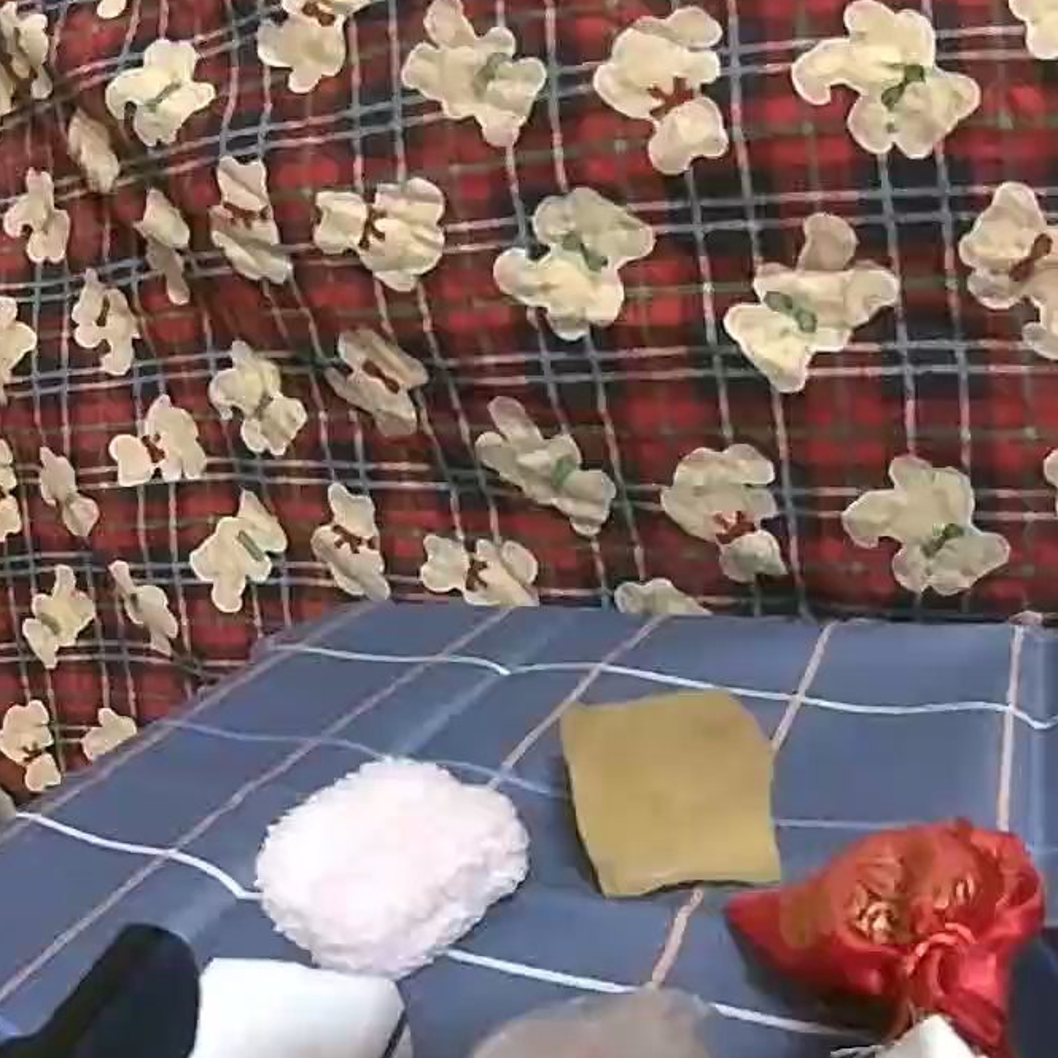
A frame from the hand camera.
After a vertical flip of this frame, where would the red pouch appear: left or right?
right
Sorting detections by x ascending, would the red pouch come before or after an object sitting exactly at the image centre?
after
